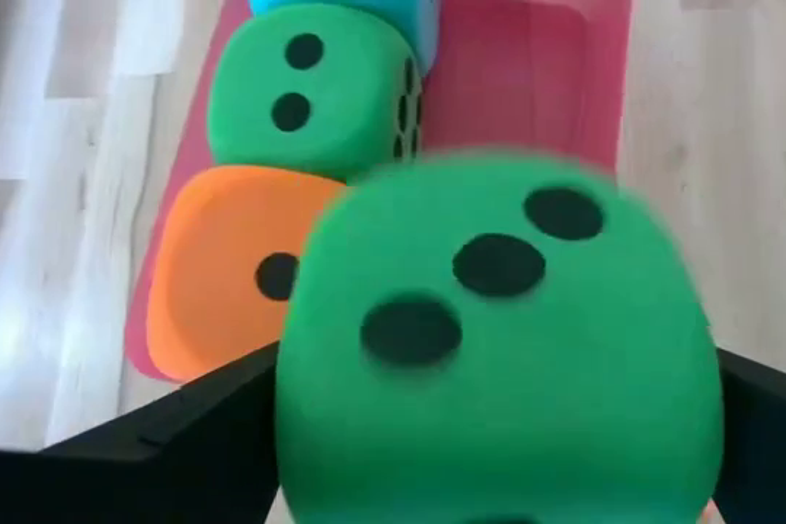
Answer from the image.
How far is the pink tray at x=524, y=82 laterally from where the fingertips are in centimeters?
right 3.6

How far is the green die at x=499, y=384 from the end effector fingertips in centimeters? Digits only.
3.7

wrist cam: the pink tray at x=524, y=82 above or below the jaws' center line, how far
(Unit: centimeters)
up 6.2

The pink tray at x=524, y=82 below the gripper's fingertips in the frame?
no

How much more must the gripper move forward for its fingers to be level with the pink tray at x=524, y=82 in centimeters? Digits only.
19.3

